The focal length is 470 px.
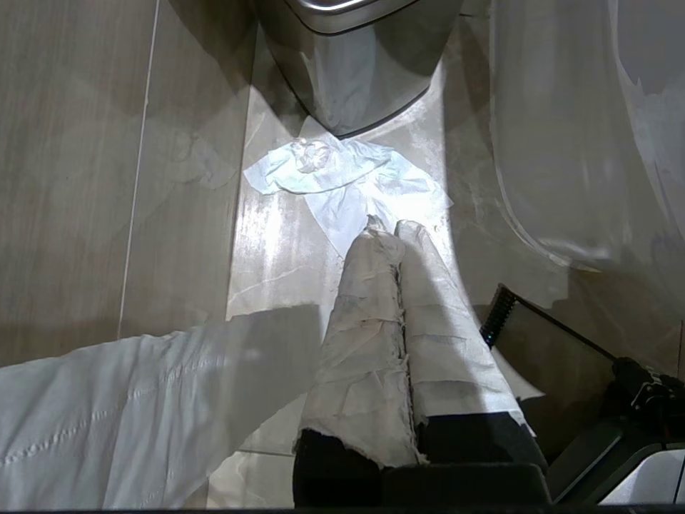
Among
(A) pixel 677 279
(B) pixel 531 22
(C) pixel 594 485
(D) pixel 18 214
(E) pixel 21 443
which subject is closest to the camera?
(E) pixel 21 443

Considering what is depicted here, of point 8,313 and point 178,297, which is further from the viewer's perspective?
point 178,297

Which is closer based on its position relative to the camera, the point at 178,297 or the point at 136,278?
the point at 136,278

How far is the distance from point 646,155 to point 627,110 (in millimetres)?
34

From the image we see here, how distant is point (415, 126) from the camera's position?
2.133 ft

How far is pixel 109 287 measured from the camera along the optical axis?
0.344 meters

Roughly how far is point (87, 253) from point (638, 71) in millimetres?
360

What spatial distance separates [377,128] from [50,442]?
0.584 meters

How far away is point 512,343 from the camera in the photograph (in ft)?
2.050

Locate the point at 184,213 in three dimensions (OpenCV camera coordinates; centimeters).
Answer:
(-15.8, -4.2, 46.4)

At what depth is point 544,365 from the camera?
62.0cm

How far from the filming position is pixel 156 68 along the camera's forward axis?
14.73 inches

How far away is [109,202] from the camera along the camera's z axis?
0.330 meters

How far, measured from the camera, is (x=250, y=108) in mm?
654

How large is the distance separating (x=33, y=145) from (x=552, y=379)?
0.624 m

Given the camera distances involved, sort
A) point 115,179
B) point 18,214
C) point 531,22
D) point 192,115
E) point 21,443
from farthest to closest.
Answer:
1. point 531,22
2. point 192,115
3. point 115,179
4. point 18,214
5. point 21,443

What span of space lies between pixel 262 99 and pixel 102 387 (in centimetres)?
57.7

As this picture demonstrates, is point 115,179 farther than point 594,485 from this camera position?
No

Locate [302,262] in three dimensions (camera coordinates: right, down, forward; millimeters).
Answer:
(-54, 9, 637)

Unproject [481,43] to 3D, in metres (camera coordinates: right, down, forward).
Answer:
(0.199, -0.305, 0.665)

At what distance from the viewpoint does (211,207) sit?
54.4 cm

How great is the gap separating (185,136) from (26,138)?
0.209m

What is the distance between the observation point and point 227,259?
0.620 meters
